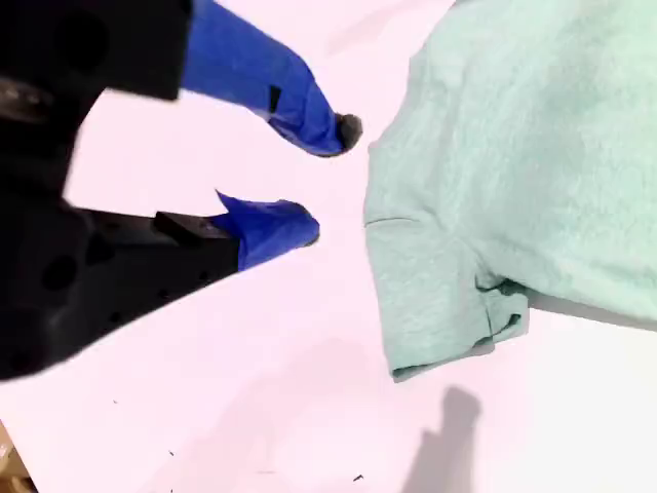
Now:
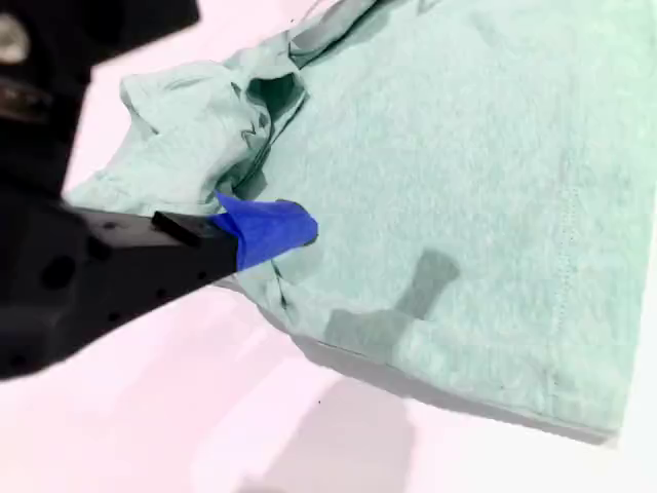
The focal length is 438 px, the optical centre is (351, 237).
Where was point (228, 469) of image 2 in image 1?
[585, 457]
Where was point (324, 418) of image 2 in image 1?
out of view
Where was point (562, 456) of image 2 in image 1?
out of view
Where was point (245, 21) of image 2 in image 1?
out of view
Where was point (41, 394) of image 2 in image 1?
[323, 343]
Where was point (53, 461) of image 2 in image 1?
[354, 409]
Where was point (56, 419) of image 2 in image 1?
[347, 369]
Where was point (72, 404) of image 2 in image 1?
[360, 356]
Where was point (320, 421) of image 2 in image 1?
out of view
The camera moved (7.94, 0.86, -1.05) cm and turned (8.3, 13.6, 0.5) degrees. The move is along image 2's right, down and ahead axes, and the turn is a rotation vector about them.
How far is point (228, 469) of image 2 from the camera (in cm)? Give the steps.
Same point in image 1: (585, 457)
Lens distortion: too large to triangulate
Estimated depth ≈ 14.9 cm
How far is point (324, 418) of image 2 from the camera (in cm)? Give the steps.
Same point in image 1: out of view, so can't triangulate
Estimated depth ≈ 14.3 cm
